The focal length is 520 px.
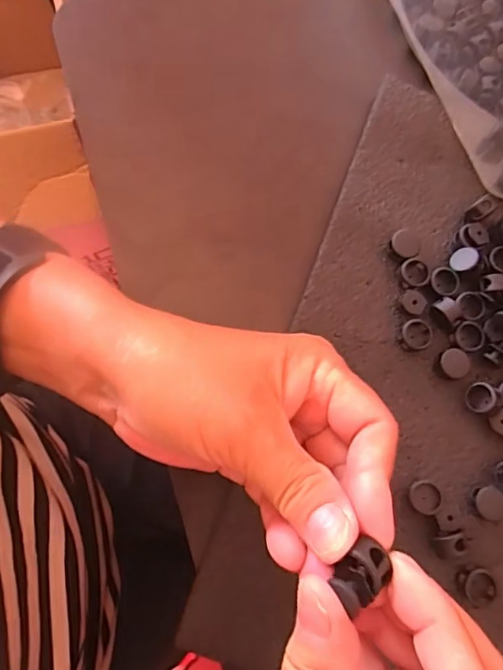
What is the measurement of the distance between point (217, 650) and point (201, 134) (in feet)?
0.921

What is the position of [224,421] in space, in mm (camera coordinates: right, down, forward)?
(-9, 30, 181)

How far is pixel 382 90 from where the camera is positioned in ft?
1.032

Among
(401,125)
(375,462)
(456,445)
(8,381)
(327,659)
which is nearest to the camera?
(327,659)

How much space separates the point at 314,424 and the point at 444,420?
0.360 feet

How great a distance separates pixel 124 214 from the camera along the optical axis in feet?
0.989

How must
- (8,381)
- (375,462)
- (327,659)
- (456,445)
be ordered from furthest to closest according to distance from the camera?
(456,445) → (8,381) → (375,462) → (327,659)

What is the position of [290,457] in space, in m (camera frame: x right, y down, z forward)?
(0.014, 0.043, 0.184)

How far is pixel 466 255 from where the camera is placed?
11.31 inches

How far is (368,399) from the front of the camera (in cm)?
19.4

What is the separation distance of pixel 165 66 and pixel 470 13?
8.10 inches

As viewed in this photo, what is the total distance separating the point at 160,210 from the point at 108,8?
152 millimetres

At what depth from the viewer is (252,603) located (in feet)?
0.835

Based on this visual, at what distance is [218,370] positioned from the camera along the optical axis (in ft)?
0.619

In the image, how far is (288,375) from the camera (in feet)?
0.644

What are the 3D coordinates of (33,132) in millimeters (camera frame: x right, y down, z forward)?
(-202, -189, 477)

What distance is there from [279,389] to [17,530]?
0.198 m

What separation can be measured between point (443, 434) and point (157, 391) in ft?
0.557

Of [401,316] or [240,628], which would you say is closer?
[240,628]

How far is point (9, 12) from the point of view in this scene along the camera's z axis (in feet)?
1.876

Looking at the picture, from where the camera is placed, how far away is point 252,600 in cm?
25.5

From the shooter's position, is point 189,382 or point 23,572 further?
point 23,572

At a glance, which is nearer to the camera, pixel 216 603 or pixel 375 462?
pixel 375 462
